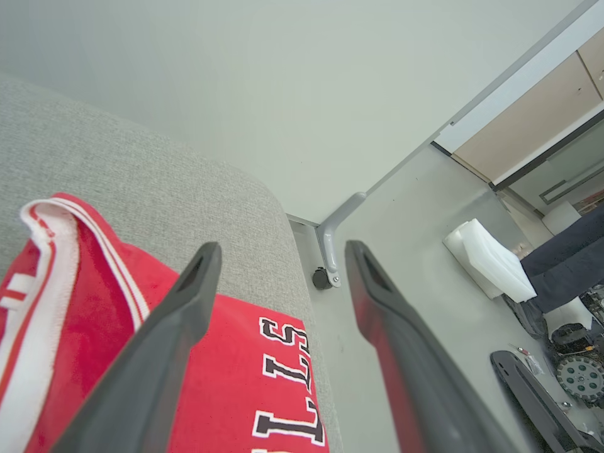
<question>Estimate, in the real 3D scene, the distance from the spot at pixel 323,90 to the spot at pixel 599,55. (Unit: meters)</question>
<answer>3.24 m</answer>
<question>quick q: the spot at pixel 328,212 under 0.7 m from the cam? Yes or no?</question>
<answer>no</answer>
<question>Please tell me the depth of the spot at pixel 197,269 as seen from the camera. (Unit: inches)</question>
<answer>4 in</answer>
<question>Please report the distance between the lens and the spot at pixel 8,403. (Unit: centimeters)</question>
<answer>11 cm</answer>
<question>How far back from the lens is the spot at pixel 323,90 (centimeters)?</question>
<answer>61 cm</answer>
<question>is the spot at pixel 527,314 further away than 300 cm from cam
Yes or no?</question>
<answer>no</answer>
